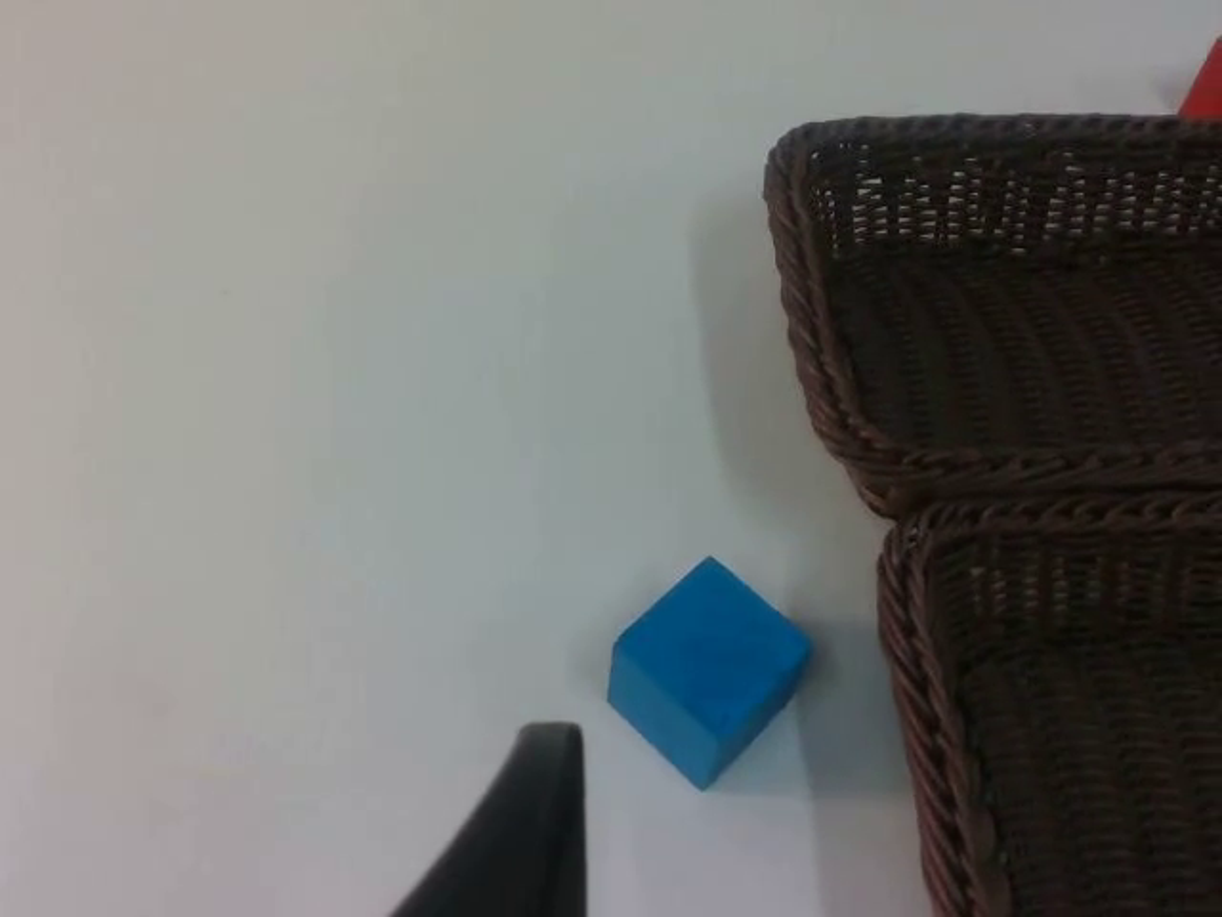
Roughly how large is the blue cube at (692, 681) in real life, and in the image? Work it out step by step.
Actual size: about 6.6 cm
Opposite edges: (642, 735), (768, 601)
Apparent size = sqrt((768 - 642)^2 + (735 - 601)^2) = 184 px
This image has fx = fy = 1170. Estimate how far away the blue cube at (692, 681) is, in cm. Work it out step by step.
Distance from the camera = focal length * actual size / apparent size = 1170 * 6.6 / 184 = 42.0 cm
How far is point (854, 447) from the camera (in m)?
0.411
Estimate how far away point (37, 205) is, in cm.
55.8
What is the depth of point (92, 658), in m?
0.429
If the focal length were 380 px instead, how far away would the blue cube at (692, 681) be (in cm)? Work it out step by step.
Distance from the camera = focal length * actual size / apparent size = 380 * 6.6 / 184 = 13.6 cm
